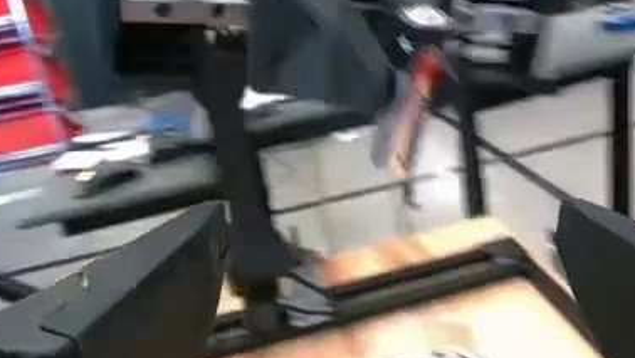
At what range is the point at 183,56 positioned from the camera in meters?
0.23

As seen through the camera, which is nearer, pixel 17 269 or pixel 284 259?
pixel 284 259

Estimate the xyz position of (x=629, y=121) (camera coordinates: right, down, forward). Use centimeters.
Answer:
(87.8, -16.0, 147.2)

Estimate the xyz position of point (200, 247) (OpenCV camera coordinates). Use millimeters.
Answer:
(-19, 11, 91)

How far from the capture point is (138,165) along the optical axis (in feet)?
3.60

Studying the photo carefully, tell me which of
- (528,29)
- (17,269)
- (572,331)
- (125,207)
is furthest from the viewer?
(17,269)

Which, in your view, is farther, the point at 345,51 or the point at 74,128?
the point at 74,128

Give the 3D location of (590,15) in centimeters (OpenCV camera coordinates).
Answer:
(70.1, -41.7, 132.4)

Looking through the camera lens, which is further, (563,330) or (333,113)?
(333,113)

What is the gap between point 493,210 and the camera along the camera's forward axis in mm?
2409

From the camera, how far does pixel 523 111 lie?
137.75 inches

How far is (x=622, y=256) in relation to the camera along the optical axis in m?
0.09

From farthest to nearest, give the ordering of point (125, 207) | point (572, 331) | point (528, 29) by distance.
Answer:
point (125, 207) → point (572, 331) → point (528, 29)

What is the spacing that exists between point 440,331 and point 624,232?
0.65 meters

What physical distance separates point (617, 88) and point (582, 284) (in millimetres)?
1576

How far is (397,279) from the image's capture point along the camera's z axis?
2.616 ft

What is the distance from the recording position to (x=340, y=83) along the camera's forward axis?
189 mm

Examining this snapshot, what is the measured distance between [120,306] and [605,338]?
0.08m

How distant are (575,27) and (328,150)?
2215 mm

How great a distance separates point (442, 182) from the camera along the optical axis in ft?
9.07

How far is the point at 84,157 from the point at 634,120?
1428mm

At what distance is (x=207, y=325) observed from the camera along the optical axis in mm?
98
